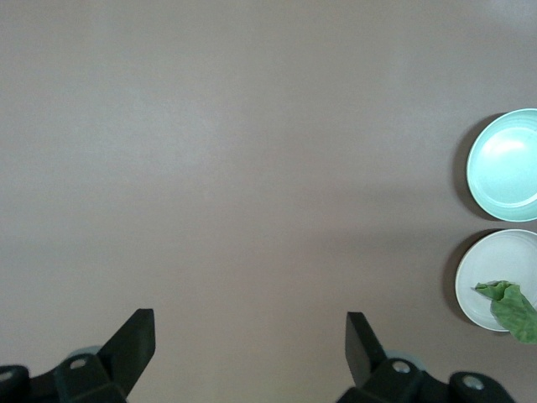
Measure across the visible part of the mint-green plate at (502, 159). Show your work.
Real size: about 18.2 cm
Edges: (501, 116), (501, 219)
Size in the image = 219 - 116 = 103 px
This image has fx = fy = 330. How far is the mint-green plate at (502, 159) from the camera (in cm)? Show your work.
Depth = focal length * real size / size in the image = 330 * 18.2 / 103 = 58.3 cm
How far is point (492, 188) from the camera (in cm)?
58.8
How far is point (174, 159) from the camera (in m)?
0.589
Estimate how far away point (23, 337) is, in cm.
63.7
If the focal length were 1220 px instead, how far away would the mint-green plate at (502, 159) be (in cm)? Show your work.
Depth = focal length * real size / size in the image = 1220 * 18.2 / 103 = 215.6 cm
